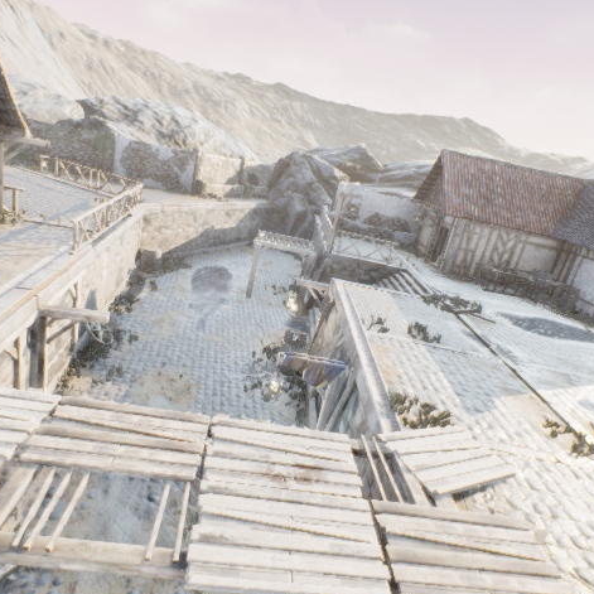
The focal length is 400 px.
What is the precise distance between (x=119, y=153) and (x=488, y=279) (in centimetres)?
2490

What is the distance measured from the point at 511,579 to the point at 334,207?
93.2 feet

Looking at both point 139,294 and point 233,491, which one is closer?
point 233,491

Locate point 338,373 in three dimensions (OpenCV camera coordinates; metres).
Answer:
(0.95, 1.76, 9.48)

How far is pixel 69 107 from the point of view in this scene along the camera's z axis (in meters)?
29.9

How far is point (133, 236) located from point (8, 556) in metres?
17.5

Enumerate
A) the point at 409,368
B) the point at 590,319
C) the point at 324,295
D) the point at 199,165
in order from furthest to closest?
the point at 199,165 > the point at 590,319 > the point at 324,295 > the point at 409,368

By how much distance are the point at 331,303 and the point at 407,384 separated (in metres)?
6.51

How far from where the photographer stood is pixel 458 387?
9.19 m

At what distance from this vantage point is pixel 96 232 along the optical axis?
48.0 ft

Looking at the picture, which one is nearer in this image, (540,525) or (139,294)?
(540,525)

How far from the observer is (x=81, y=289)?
12438mm

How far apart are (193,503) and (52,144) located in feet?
90.4

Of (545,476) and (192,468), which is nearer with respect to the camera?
(192,468)

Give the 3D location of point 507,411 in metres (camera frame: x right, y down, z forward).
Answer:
(4.36, 2.36, 8.66)

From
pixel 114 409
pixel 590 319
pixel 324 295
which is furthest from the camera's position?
pixel 590 319

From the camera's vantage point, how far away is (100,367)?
12.5 meters

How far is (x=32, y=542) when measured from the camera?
12.5 feet

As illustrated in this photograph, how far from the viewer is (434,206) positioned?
22.9 meters

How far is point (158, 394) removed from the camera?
11.9 meters

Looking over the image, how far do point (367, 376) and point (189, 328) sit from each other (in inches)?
383

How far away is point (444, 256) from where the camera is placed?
2100 centimetres

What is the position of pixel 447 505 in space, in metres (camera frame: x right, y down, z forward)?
(1.97, 2.74, 5.54)
